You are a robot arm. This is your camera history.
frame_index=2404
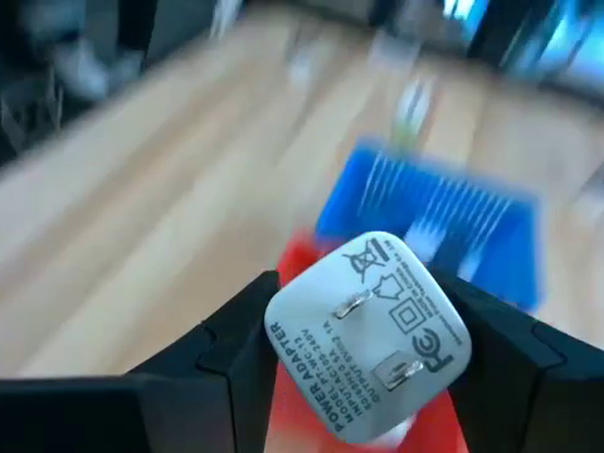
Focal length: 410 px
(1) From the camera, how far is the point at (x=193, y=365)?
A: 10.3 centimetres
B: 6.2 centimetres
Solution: B
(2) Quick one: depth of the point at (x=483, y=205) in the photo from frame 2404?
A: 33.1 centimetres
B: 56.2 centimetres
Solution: A
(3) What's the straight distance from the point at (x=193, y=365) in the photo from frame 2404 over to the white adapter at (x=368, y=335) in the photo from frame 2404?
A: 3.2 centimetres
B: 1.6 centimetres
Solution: A
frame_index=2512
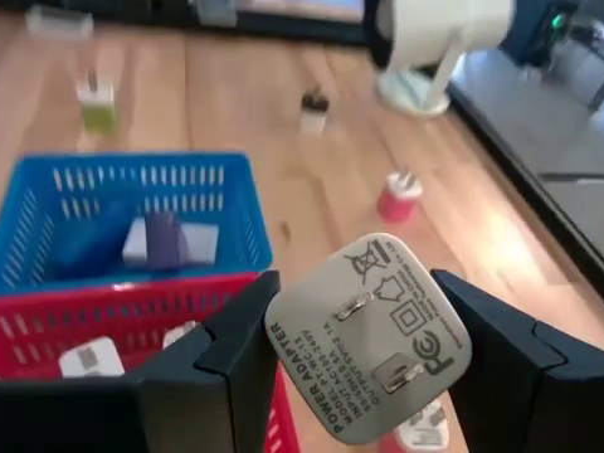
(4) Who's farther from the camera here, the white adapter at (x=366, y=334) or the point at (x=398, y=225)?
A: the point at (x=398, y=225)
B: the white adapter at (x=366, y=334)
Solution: A
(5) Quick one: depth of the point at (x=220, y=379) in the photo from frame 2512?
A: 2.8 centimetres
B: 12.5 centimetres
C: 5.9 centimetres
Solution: C
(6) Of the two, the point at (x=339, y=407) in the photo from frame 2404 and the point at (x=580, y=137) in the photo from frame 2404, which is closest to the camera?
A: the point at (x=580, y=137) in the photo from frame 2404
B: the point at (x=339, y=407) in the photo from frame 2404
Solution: B
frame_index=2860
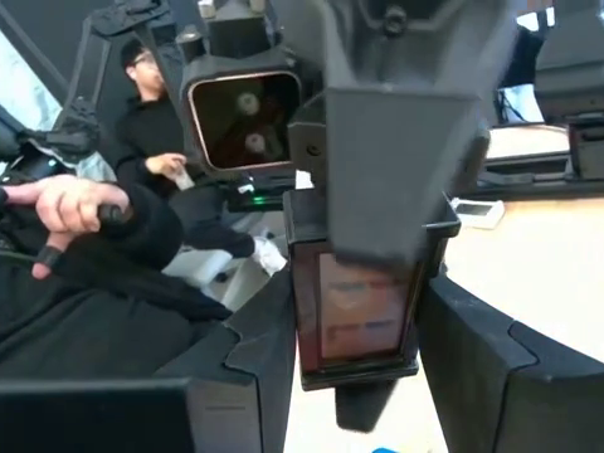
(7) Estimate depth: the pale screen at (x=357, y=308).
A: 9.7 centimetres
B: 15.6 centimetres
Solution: A
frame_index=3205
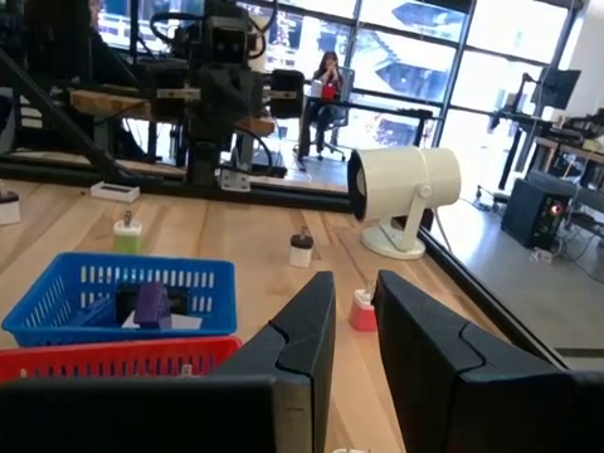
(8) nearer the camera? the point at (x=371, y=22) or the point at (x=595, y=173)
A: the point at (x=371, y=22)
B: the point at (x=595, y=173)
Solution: B
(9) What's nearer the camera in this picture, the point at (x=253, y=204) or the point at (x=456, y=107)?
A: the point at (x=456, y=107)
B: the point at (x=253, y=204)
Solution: B
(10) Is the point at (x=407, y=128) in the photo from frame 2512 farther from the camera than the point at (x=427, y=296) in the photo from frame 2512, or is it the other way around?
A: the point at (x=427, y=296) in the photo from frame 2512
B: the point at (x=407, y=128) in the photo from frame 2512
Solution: B
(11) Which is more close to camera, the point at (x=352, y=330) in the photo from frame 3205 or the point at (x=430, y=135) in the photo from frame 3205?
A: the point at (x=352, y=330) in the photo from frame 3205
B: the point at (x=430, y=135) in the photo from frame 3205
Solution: A
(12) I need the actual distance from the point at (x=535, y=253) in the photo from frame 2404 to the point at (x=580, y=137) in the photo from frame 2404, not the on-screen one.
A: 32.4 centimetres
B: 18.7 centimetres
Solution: A
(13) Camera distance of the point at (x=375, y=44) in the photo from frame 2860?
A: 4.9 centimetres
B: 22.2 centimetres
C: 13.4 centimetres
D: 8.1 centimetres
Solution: D
